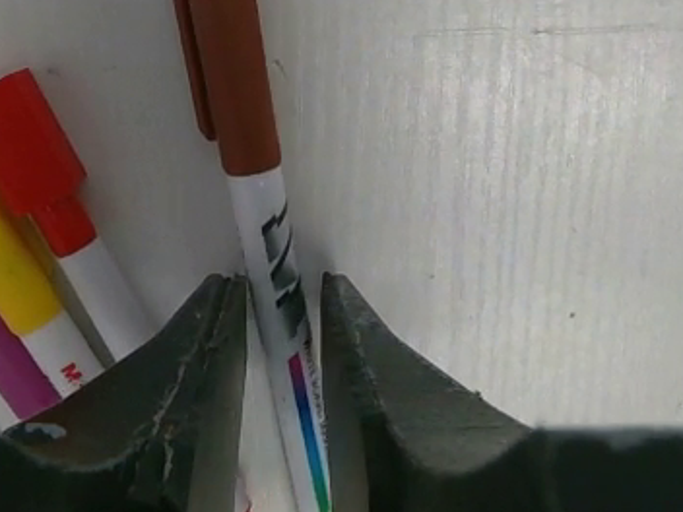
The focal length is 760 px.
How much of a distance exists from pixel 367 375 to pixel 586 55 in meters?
0.080

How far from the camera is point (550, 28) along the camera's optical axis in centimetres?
13.8

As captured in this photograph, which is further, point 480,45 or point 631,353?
point 631,353

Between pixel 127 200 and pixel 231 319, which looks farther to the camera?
pixel 127 200

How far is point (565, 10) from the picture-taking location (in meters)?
0.137

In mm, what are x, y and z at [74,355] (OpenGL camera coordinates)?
(-51, -19, -144)

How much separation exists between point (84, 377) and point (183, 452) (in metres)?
0.082

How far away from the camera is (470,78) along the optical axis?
140 millimetres

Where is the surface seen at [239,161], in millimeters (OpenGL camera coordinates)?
(-18, 17, -134)

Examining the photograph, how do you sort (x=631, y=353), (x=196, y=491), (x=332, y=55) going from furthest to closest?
(x=631, y=353)
(x=332, y=55)
(x=196, y=491)

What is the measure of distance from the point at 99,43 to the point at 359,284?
0.068m

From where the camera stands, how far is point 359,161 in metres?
0.145

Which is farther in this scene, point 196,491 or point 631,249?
point 631,249

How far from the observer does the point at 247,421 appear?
16.0 centimetres

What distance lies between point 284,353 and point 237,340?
21mm

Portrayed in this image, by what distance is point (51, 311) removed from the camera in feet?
0.461

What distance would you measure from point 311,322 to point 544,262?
0.156 ft

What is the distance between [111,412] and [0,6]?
0.088 metres

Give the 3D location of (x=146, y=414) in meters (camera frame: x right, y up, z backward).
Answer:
(-0.021, -0.017, -0.080)

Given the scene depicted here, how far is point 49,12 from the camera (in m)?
0.131

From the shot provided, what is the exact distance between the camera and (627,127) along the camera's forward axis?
0.476ft

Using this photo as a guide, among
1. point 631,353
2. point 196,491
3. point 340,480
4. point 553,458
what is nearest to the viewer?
point 553,458

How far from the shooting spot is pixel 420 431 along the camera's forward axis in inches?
3.00
